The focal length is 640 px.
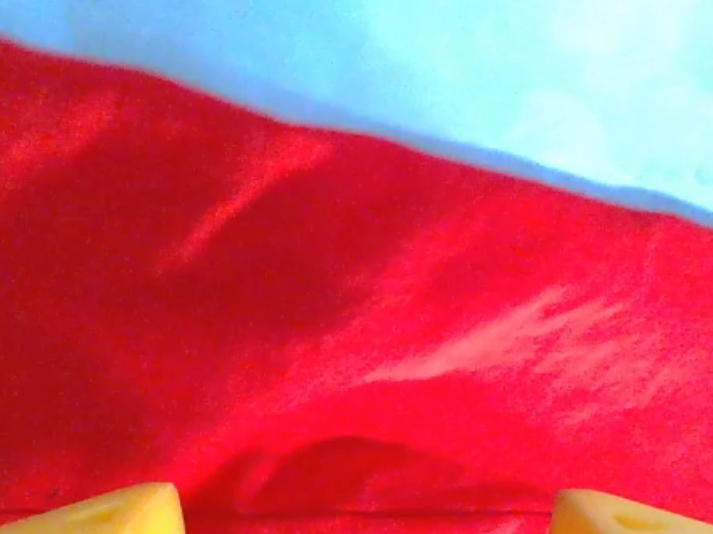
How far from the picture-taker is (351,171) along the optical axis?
0.398 feet

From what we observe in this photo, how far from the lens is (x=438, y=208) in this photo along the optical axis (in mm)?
131

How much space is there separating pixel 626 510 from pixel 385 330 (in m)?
0.058

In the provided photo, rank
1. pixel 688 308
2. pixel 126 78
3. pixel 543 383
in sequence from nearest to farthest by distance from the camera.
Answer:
pixel 126 78
pixel 543 383
pixel 688 308

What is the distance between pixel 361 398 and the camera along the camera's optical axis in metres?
0.133

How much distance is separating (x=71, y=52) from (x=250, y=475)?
8.2cm

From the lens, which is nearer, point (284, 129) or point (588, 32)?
point (284, 129)

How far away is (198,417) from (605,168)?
11.4 centimetres

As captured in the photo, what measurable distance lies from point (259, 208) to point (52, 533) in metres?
0.061

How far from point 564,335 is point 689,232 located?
0.050m

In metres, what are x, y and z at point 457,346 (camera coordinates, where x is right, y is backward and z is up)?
(0.023, -0.141, -0.018)

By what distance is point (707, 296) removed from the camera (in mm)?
185

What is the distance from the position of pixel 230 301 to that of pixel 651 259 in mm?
115

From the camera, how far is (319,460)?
0.133 m

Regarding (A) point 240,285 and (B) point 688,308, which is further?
(B) point 688,308

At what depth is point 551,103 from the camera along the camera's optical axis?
0.147m

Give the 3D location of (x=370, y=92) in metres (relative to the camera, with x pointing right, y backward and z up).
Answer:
(0.003, -0.125, 0.034)

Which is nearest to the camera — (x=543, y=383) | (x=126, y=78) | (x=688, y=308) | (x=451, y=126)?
(x=126, y=78)

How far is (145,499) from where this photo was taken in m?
0.083

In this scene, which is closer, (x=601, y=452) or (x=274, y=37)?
(x=274, y=37)

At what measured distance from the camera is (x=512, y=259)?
0.143 metres

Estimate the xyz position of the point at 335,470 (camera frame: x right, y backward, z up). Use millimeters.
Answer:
(-4, -134, -44)

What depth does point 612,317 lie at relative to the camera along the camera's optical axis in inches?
6.55
